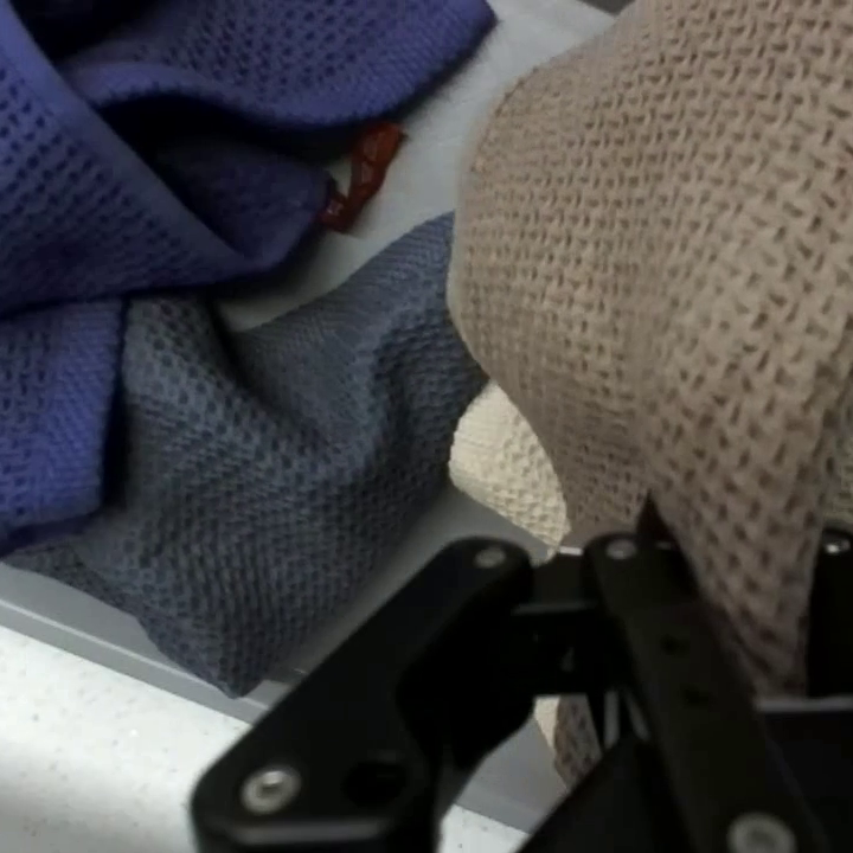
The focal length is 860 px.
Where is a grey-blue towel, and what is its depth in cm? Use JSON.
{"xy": [277, 462], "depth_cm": 25.2}
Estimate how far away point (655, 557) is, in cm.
12.2
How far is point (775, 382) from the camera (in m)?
0.116
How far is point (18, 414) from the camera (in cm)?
23.6
